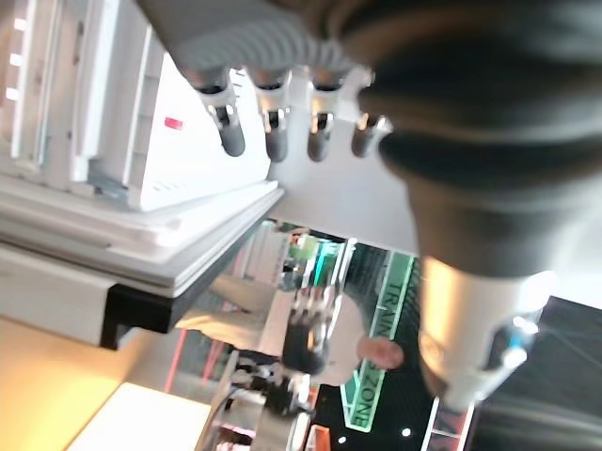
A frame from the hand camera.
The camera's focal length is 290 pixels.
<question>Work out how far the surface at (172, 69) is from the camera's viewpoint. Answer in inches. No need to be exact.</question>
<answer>around 9 in</answer>
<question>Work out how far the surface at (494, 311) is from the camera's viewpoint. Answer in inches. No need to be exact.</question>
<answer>around 3 in</answer>
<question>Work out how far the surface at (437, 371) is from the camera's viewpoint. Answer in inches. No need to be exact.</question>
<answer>around 4 in</answer>
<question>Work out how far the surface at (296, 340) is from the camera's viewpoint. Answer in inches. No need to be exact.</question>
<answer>around 16 in</answer>
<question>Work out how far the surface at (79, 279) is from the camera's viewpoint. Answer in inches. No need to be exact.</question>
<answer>around 7 in</answer>
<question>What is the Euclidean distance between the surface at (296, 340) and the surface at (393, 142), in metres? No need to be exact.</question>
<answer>around 0.38 m</answer>
